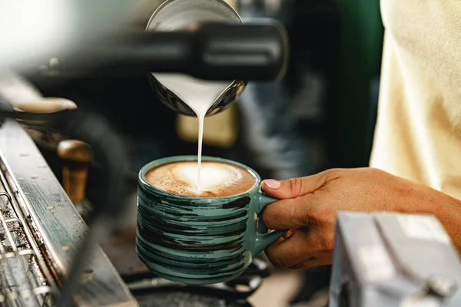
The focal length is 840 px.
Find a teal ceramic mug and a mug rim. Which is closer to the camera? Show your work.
Teal ceramic mug: at (199, 229), depth ≈ 58.7 cm
Mug rim: at (193, 158), depth ≈ 67.8 cm
Comparison: 58.7 < 67.8
Closer: teal ceramic mug
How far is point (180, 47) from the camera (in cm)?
44.1
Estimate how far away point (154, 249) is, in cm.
60.0
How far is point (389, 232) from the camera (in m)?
0.467
